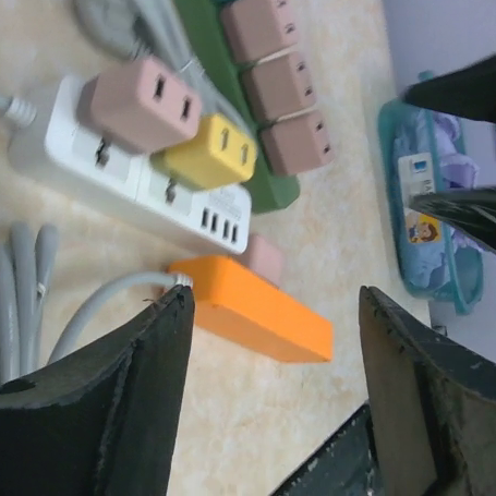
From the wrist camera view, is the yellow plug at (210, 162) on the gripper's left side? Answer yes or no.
Yes.
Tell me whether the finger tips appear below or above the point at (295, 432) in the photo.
Above.
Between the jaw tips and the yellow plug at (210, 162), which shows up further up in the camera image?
The yellow plug at (210, 162).
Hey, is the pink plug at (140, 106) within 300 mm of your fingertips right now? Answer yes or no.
Yes.
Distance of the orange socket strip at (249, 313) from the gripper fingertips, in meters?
0.149 m.
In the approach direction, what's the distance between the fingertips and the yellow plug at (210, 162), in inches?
4.4 in.
